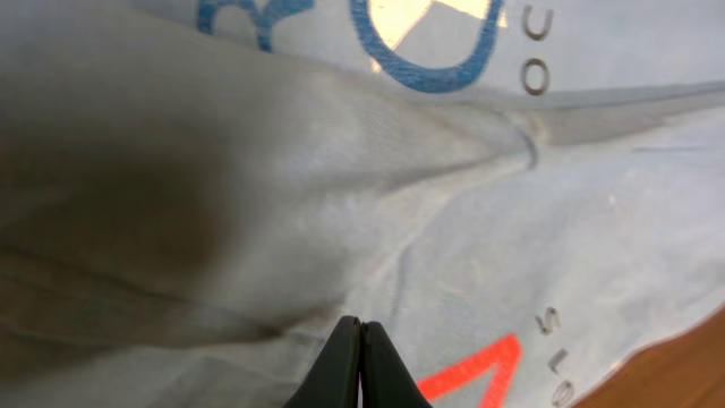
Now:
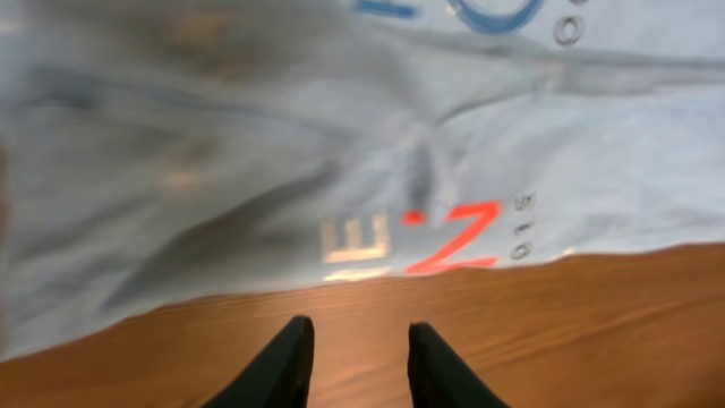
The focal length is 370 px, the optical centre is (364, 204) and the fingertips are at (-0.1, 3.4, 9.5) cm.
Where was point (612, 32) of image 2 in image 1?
[579, 69]
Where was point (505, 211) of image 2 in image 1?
[529, 342]
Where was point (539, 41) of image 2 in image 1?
[508, 93]
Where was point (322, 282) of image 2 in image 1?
out of view
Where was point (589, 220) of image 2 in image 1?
[625, 313]
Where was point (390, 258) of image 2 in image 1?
out of view
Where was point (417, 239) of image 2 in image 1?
out of view
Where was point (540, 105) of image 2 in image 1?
[534, 176]
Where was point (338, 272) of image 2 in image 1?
out of view
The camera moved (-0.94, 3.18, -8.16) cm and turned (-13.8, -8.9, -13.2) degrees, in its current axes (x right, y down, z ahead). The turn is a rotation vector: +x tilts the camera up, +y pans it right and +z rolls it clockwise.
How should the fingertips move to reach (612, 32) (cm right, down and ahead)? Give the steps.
Match in image 1: (579, 69)
Lens distortion: small
Corrected for the turn = (579, 69) rotated by (13.8, 8.9, 13.2) degrees = (743, 8)
Shift in x = 743 - 612 = 131 px
Pixels from centre = 743 - 364 = 379 px
Depth = (focal length * move right - pixels from centre * move ahead) / shift = (370 * (-0.94) - 379 * (-8.16)) / 131 = (-347.8 - (-3092.64)) / 131 = 2744.84 / 131 = 21.0 cm
Right of the camera: about 14.4 cm
Down from the camera: about -9.9 cm
Offset = (right, down, depth) - fingertips = (14.4, -9.9, 21.0) - (-0.1, 3.4, 9.5) = (14.5, -13.3, 11.5) cm
Between the fingers? no
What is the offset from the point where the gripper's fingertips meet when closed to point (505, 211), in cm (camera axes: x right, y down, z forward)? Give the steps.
Match in image 1: (529, 342)
Lens distortion: small
Corrected for the turn = (529, 342) rotated by (13.8, 8.9, 13.2) degrees = (561, 294)
Shift in y = 294 - 211 = 83 px
Pixels from centre = 294 - 204 = 90 px
Depth = (focal length * move down - pixels from centre * move ahead) / shift = (370 * 3.18 - 90 * (-8.16)) / 83 = (1176.6 - (-734.4)) / 83 = 1911 / 83 = 23.0 cm
Right of the camera = (x - centre x) * depth / focal length = (505 - 364) * 23.0 / 370 = 8.8 cm
Down from the camera = (y - centre y) * depth / focal length = (211 - 204) * 23.0 / 370 = 0.4 cm
Offset = (right, down, depth) - fingertips = (8.8, 0.4, 23.0) - (-0.1, 3.4, 9.5) = (8.9, -3.0, 13.5) cm
Between the fingers? no
